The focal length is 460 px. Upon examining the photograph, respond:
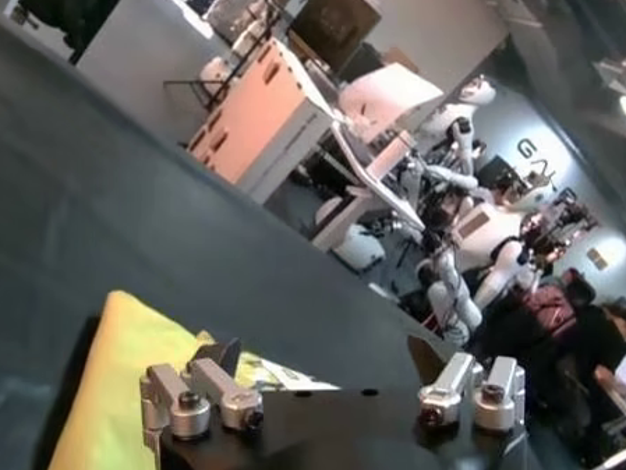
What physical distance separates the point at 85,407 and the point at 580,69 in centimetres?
715.7

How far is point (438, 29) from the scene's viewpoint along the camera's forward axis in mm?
7461

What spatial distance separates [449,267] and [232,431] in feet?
6.058

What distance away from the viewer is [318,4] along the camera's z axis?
7.095ft

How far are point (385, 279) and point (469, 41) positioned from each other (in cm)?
556.3

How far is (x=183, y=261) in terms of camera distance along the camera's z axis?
45.9cm

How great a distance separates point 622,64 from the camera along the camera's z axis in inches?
204.17

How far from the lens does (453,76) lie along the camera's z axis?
774.8 centimetres

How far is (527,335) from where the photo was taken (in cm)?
315.8

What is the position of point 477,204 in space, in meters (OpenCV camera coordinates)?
(0.831, -0.154, 2.321)

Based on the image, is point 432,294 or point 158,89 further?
point 158,89

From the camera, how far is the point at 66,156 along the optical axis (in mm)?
436

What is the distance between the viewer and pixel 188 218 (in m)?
0.520

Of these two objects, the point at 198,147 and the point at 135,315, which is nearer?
the point at 135,315

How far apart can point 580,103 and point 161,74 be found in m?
5.398

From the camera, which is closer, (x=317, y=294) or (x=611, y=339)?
(x=317, y=294)

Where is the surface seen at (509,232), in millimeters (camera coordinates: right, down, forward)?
(913, -12, 2130)

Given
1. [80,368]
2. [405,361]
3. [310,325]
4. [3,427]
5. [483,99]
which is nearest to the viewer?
[3,427]

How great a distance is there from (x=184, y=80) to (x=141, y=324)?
360.7 cm

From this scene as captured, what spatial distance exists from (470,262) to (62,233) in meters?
2.053

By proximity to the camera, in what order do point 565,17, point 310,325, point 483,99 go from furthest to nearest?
point 565,17, point 483,99, point 310,325

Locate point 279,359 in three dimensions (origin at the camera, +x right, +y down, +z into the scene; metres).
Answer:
(-0.034, 0.125, 0.461)

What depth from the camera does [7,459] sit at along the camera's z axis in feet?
0.748
